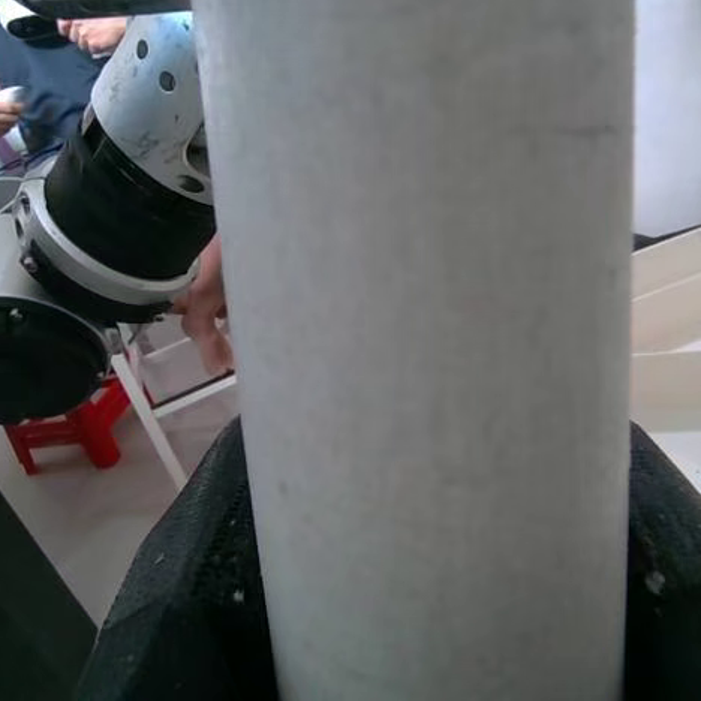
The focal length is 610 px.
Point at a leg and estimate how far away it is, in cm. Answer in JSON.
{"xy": [441, 327], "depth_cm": 5.5}
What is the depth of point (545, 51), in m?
0.05
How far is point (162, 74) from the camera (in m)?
0.18
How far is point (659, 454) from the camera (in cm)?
7.6
